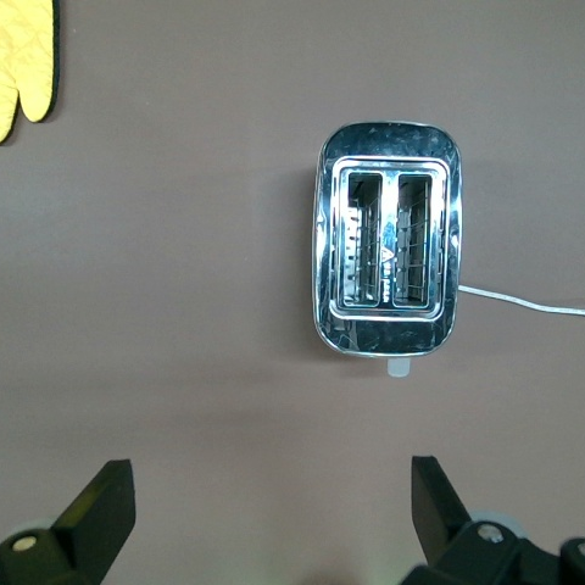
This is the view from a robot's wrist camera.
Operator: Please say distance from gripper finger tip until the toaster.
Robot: It's 0.371 meters.
